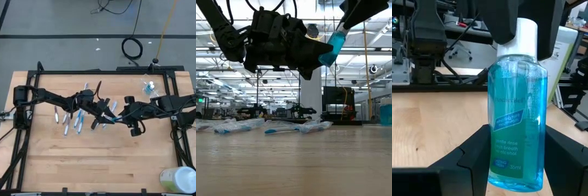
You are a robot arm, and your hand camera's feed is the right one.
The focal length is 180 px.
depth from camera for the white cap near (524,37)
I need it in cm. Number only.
9.4

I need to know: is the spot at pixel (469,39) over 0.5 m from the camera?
yep

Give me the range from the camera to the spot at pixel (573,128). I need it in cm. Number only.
42.2

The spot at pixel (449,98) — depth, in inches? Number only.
17.2

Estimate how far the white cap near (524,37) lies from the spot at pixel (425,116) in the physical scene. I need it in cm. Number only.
31.0

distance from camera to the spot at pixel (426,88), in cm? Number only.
43.8

